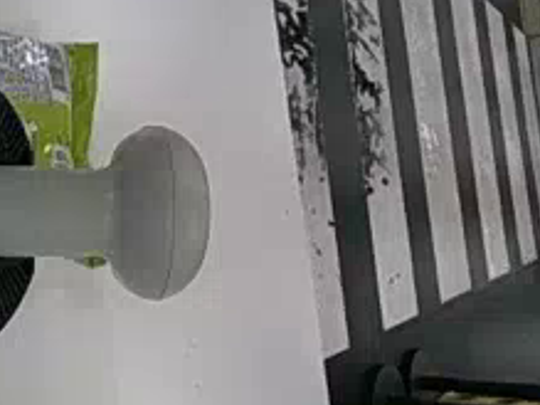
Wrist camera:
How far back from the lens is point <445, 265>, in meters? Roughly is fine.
around 3.19 meters

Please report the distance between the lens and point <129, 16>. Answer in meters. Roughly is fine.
around 0.46 meters

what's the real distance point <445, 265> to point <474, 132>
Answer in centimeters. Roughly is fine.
around 126 centimeters

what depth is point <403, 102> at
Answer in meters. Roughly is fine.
around 3.00 meters

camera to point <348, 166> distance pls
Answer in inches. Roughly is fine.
around 95 inches

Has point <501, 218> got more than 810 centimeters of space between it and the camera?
no

